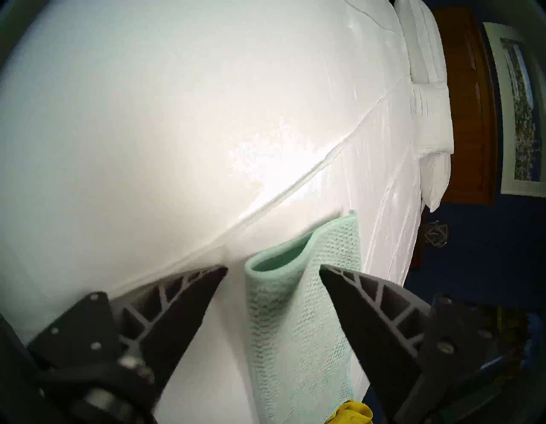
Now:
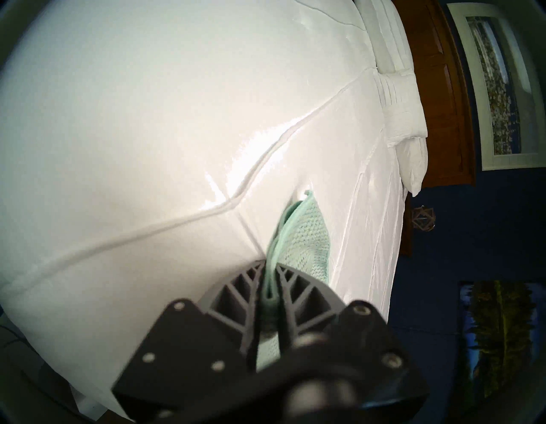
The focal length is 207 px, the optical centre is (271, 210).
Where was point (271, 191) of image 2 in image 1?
[312, 215]
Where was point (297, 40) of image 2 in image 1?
[348, 46]
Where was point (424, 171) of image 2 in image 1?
[445, 187]
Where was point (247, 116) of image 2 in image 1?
[299, 133]
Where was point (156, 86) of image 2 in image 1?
[214, 97]
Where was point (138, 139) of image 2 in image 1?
[192, 162]
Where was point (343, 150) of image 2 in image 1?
[376, 164]
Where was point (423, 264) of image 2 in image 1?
[430, 280]
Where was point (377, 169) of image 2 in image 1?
[402, 183]
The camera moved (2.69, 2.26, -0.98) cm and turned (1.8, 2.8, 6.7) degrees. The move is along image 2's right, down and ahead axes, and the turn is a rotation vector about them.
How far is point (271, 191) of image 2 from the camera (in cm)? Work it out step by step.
In image 1: (312, 215)
Lens distortion: small
With the camera's turn undone = (312, 215) rotated by (-1.8, -2.8, -6.7) degrees = (302, 217)
Shift in x = 302 − 271 = 31 px
Pixels from centre = 302 − 271 = 31 px
Depth = (focal length × move right − pixels from centre × move ahead) / shift = (207 × 2.69 − 31 × (-0.98)) / 31 = (556.83 − (-30.38)) / 31 = 587.21 / 31 = 18.9 cm
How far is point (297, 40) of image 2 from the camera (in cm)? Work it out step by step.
In image 1: (348, 46)
Lens distortion: too large to triangulate
Depth by eye ≈ 26.7 cm
